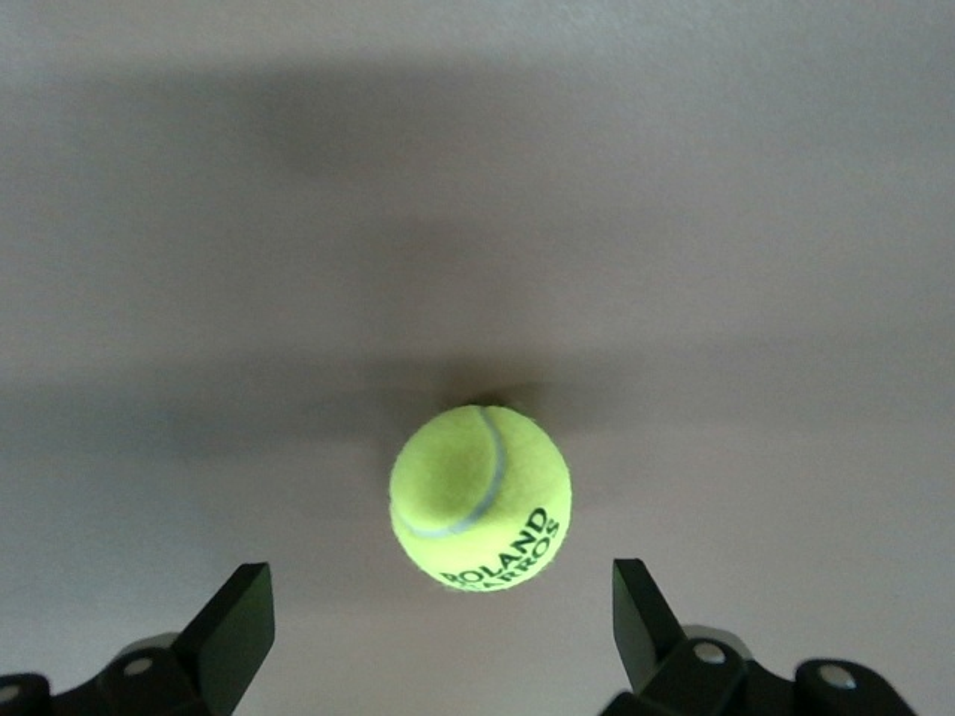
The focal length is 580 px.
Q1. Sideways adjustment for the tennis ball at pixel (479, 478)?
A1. 0.011 meters to the right

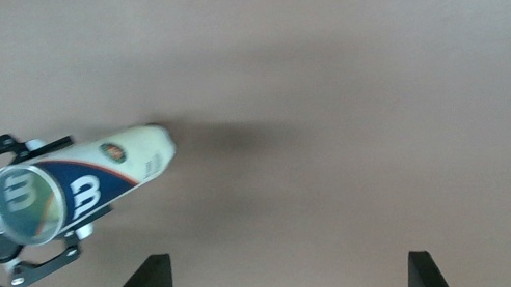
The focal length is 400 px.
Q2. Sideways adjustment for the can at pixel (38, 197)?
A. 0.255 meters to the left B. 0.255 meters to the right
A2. A. 0.255 meters to the left

